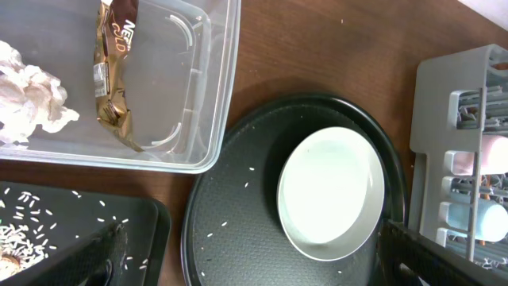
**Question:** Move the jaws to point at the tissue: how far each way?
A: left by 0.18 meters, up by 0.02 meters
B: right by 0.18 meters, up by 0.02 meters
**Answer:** A

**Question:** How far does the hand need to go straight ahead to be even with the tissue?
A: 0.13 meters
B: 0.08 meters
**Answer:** A

